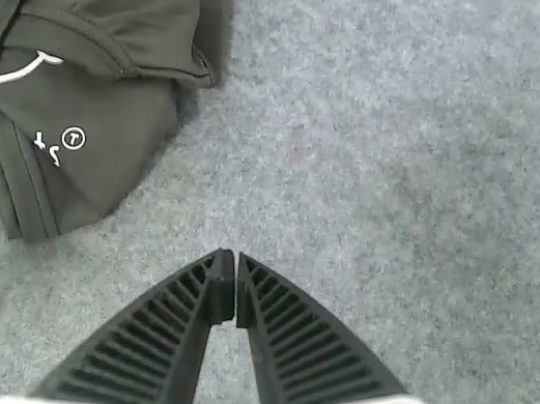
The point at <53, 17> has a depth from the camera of 0.240 metres.
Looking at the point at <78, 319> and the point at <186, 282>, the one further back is the point at <78, 319>.
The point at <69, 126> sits 0.251 metres from the camera.
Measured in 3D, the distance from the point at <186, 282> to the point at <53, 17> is 0.191 metres.
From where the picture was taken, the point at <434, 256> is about 0.283 metres away.
